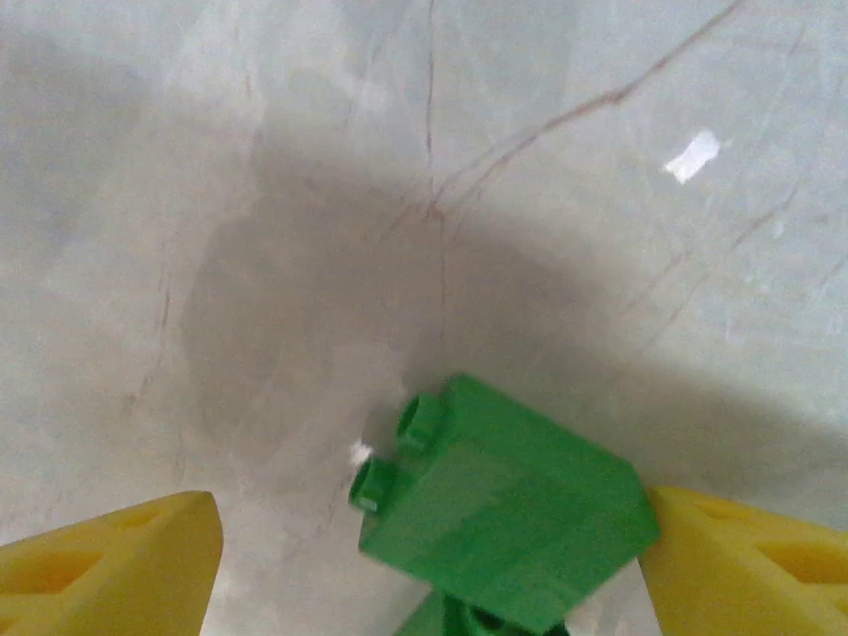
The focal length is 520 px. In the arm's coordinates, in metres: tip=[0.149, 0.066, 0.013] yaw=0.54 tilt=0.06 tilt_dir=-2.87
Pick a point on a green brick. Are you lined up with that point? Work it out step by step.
Green brick: at (510, 524)
Going straight down, the gripper lands at: (426, 516)
Gap right in the image ≈ 0.014 m
Gap up in the image ≈ 0.007 m
Image right, in the arm's axes = (cos(yaw), sin(yaw)) = (cos(0.54), sin(0.54)) = (0.858, 0.514)
Image up, in the arm's axes = (-sin(yaw), cos(yaw)) = (-0.514, 0.858)
Move = gap right · image right + gap up · image up = 0.014 · (0.858, 0.514) + 0.007 · (-0.514, 0.858) = (0.008, 0.013) m
New position = tip + move = (0.149, 0.066) + (0.008, 0.013) = (0.157, 0.079) m
Length of the move = √(0.008² + 0.013²) = 0.015 m
Lined up (within 0.02 m)? 0.015 < 0.02, so yes
